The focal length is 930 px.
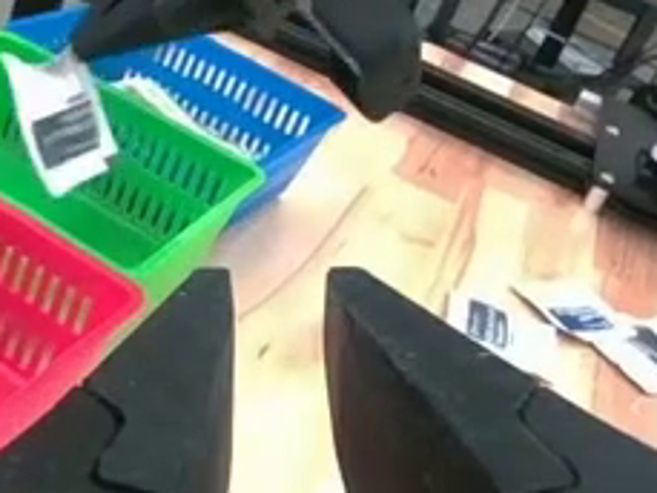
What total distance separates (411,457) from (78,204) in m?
0.376

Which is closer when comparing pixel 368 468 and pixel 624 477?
pixel 624 477

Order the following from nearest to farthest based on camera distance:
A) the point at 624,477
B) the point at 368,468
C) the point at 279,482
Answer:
the point at 624,477
the point at 368,468
the point at 279,482

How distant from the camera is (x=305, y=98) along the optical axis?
504 millimetres

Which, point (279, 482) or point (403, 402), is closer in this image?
point (403, 402)

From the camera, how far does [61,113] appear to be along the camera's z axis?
34.1cm

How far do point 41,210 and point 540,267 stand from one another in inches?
11.59

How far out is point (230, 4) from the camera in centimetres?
35.3

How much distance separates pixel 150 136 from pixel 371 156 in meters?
0.218

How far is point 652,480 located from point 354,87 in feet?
0.977

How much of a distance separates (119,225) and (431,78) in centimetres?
37.3

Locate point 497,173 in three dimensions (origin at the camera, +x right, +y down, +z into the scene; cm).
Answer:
(11.3, -5.2, 65.9)

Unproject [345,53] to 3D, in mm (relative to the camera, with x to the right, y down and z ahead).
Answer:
(5, -67, 318)

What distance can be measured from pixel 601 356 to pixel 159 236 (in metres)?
0.237

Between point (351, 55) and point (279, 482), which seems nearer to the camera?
point (351, 55)

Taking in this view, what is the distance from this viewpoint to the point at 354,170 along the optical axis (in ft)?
1.909

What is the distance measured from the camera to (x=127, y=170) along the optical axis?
0.429 m

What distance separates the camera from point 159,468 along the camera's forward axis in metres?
0.062

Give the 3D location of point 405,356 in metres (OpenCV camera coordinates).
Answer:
(0.006, 0.009, 0.084)

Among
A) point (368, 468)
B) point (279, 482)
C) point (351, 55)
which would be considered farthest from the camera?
point (279, 482)

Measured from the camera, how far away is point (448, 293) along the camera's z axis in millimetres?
502

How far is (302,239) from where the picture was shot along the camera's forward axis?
491 millimetres

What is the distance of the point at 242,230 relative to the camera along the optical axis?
477 millimetres
